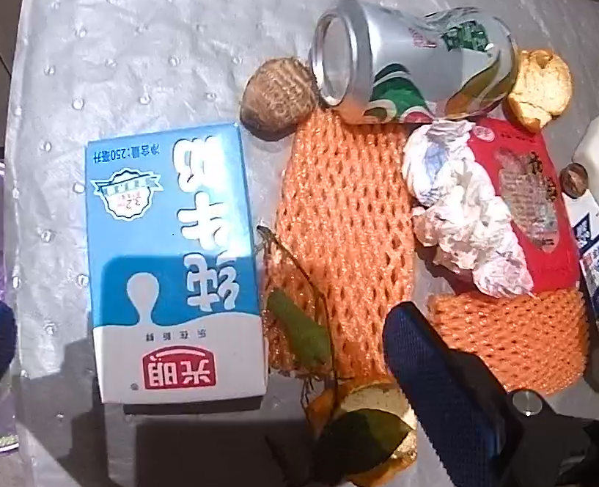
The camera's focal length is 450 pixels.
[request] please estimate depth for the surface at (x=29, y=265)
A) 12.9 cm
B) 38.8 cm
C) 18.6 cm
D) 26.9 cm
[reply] C
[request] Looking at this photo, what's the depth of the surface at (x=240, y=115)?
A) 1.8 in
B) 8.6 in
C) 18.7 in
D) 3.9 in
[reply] B
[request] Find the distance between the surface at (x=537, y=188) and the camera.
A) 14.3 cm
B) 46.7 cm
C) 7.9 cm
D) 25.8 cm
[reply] D
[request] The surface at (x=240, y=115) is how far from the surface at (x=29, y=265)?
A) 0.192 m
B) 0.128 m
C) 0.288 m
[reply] B
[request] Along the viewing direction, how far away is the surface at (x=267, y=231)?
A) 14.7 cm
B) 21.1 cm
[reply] B
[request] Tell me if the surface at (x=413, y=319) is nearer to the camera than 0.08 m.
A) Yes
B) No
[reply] B
